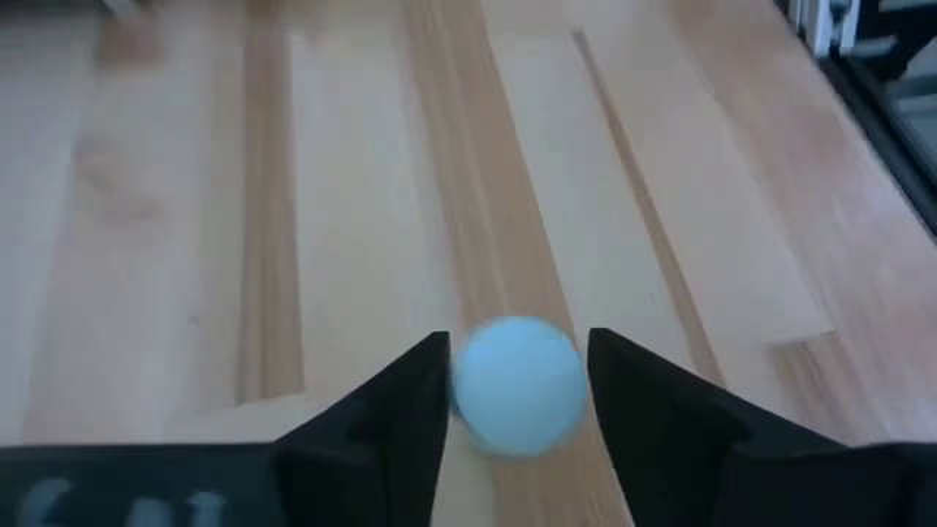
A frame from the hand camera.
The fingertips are 0.047 m off the tabletop.
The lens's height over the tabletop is 0.154 m.
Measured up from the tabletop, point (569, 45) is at 0.000 m.
